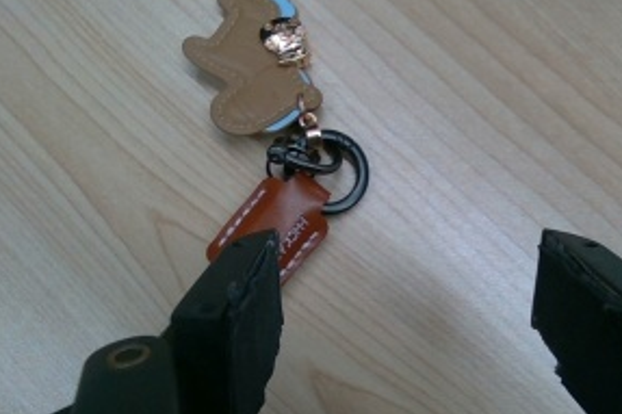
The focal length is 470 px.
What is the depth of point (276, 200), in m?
0.149
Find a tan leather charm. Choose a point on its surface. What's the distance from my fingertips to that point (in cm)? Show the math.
Where the fingertips would meet: at (405, 263), depth ~ 11.2 cm
Tan leather charm: at (282, 204), depth ~ 14.9 cm
Ahead = object depth - fingertip depth = 14.9 - 11.2 = 3.7 cm
Right of the fingertips ~ -3.6 cm
Down from the fingertips ~ -1.6 cm
Distance = sqrt(ahead**2 + right**2 + down**2) = sqrt(3.7**2 + (-3.6)**2 + (-1.6)**2) = 5.4 cm
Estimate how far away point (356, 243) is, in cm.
15.4
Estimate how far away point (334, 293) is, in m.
0.151
